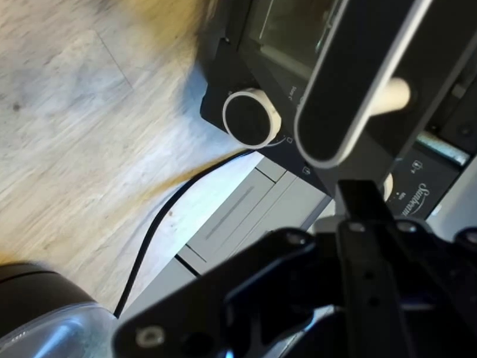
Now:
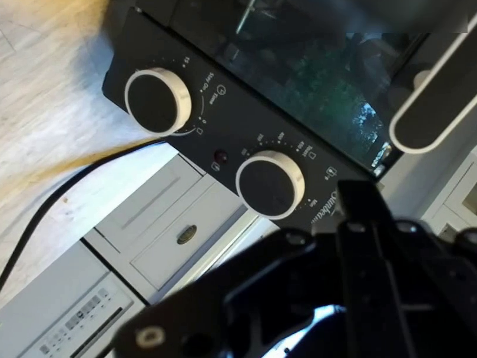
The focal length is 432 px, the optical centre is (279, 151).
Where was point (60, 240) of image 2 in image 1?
[167, 250]
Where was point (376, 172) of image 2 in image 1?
[460, 161]
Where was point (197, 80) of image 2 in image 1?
[284, 95]
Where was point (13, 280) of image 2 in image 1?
[134, 288]
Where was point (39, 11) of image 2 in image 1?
[150, 53]
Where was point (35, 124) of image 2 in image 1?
[147, 149]
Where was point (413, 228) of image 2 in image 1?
on the gripper
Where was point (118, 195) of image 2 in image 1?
[211, 205]
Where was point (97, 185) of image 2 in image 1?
[194, 198]
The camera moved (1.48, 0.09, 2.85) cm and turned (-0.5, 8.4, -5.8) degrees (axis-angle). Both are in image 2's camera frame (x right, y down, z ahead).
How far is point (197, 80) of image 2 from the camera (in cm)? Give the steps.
In image 1: (284, 95)
Lens distortion: small
Corrected for the turn = (284, 95) rotated by (0.5, -8.4, 5.8) degrees = (226, 88)
Shift in x = 226 − 197 = 29 px
Pixels from centre = 226 − 279 = -53 px
Depth = (focal length × move right − pixels from centre × move ahead) / shift = (432 × 1.48 − (-53) × 2.85) / 29 = (639.36 − (-151.05)) / 29 = 790.41 / 29 = 27.3 cm
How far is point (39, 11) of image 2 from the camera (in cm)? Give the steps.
In image 1: (150, 53)
Lens distortion: small
Corrected for the turn = (150, 53) rotated by (0.5, -8.4, 5.8) degrees = (89, 27)
Shift in x = 89 − 39 = 50 px
Pixels from centre = 89 − 279 = -190 px
Depth = (focal length × move right − pixels from centre × move ahead) / shift = (432 × 1.48 − (-190) × 2.85) / 50 = (639.36 − (-541.5)) / 50 = 1180.86 / 50 = 23.6 cm
